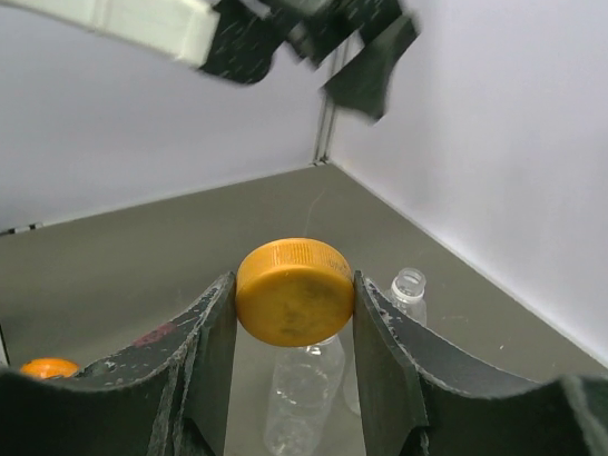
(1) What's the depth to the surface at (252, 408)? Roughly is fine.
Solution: Approximately 511 mm
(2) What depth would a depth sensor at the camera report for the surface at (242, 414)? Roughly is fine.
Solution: Approximately 505 mm
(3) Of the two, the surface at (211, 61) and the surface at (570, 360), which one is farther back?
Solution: The surface at (570, 360)
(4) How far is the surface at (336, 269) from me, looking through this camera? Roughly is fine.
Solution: Approximately 134 mm
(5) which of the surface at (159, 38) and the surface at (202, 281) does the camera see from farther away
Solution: The surface at (202, 281)
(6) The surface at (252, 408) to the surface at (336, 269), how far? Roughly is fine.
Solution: Approximately 432 mm
